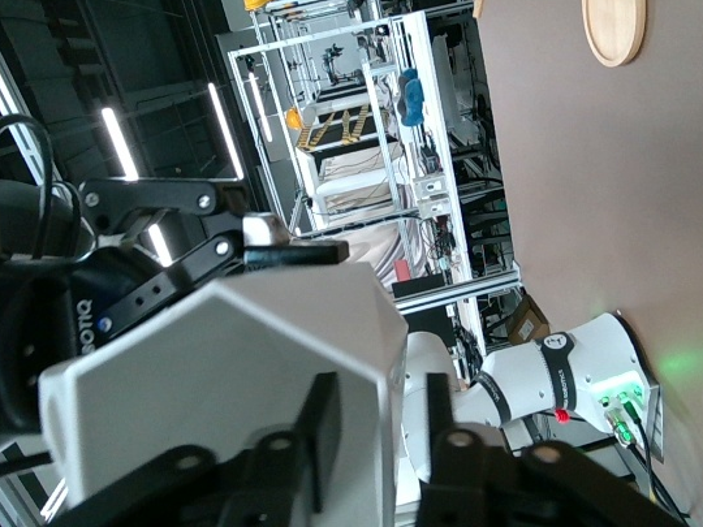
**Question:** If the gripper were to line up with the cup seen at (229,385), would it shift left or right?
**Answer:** Left.

